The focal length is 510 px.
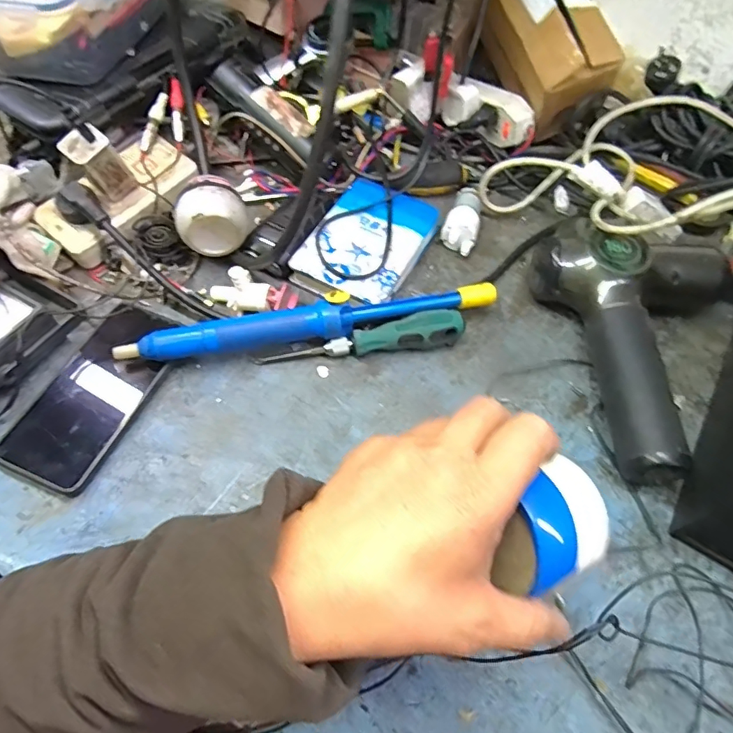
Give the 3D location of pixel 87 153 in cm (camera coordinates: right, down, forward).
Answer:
(-24.0, -18.3, 43.6)

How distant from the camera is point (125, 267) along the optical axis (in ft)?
1.561

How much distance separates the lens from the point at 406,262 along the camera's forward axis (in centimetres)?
48.9

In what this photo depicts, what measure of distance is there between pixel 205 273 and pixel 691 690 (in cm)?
50.7

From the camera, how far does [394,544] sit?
0.213 metres

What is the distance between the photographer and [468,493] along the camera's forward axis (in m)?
0.215

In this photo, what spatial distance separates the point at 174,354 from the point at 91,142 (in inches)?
7.84

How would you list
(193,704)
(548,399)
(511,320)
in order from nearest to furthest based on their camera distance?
(193,704) < (548,399) < (511,320)

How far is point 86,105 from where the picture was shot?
487 mm

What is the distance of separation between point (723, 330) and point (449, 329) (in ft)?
0.918

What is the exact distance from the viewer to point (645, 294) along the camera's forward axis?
45.0 centimetres

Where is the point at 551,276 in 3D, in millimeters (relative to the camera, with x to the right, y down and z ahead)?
(166, -81, 456)

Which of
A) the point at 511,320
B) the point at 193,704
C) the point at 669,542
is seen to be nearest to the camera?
the point at 193,704

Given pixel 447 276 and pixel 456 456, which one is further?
pixel 447 276

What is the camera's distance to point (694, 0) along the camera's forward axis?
56.7 centimetres

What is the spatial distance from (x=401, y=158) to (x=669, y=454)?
1.410ft

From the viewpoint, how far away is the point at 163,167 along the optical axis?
1.667 feet

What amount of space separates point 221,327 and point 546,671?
0.342 meters

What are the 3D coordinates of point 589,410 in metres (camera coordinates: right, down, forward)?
(0.192, 0.038, 0.437)

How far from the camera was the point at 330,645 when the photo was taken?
0.206 meters

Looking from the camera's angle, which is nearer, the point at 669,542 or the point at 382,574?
the point at 382,574

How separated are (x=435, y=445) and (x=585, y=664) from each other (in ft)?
0.716

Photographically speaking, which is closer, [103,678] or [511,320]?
[103,678]
